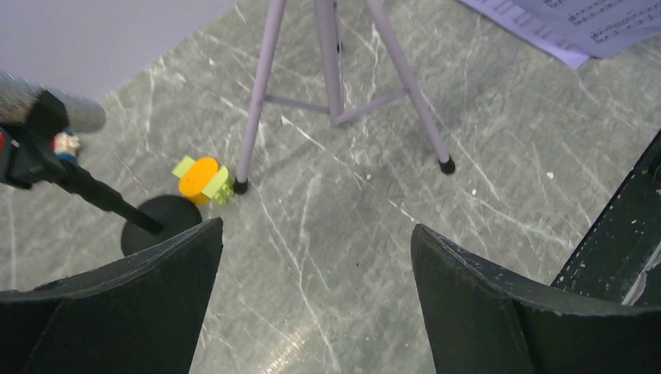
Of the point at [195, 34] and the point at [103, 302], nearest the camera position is the point at [103, 302].
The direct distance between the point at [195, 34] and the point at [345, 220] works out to 47.0 cm.
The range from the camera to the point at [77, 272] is 45.1 cm.
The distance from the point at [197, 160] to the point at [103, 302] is 47.2 cm.
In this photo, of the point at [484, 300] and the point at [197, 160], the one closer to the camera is the point at [484, 300].
